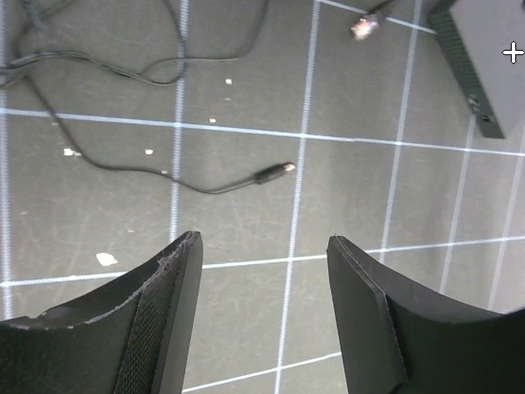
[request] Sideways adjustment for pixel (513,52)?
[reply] right: 0.250 m
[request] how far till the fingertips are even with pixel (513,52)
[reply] about 0.266 m
